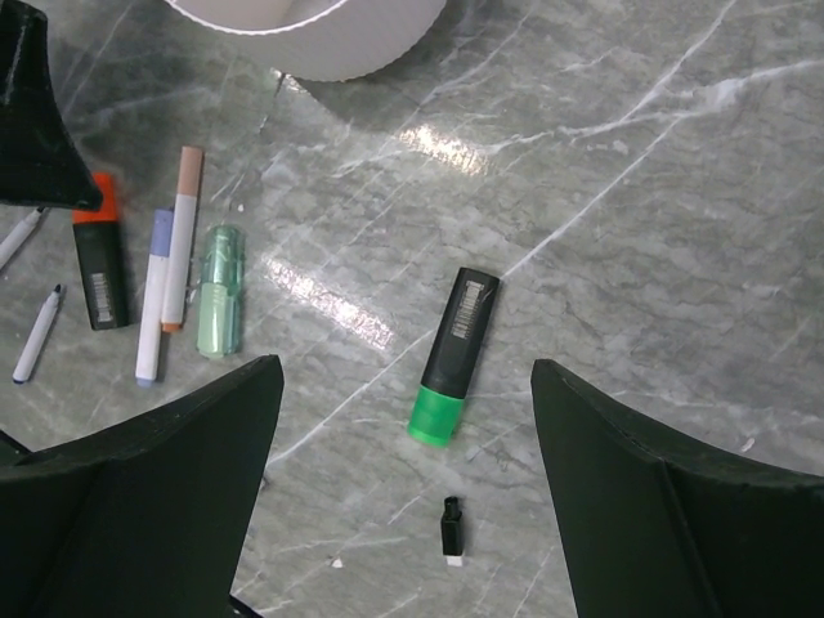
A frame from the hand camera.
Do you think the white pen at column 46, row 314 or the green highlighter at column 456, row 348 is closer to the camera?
The green highlighter, it seems.

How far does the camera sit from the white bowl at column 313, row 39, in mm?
Close to 219mm.

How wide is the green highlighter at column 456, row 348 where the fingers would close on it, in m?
0.026m or so.

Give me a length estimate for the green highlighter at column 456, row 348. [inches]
Estimated 4.1in.

